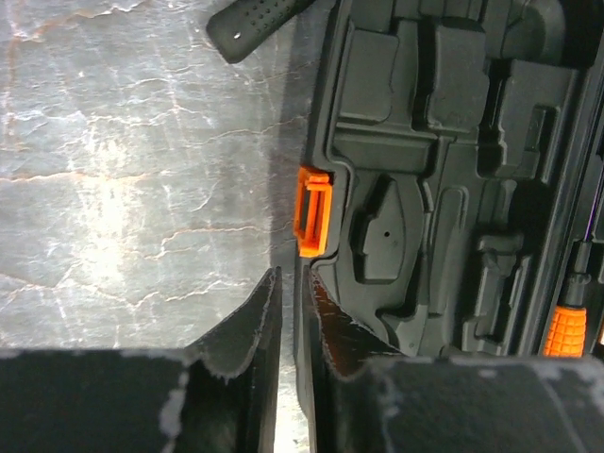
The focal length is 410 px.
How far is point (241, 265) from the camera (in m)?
0.225
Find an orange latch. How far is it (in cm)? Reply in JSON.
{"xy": [312, 212], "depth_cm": 18.3}
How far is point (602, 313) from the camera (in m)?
0.269
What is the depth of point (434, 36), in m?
0.193
